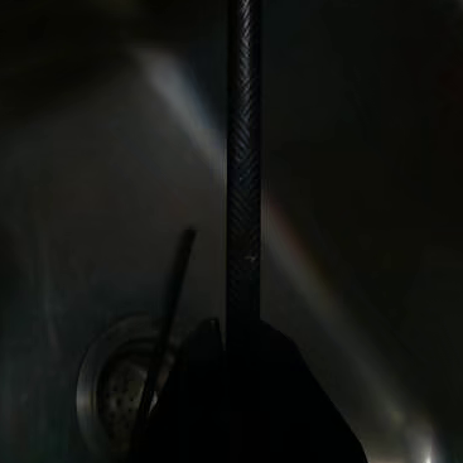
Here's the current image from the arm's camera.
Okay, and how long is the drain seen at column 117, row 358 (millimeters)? 78 millimeters.
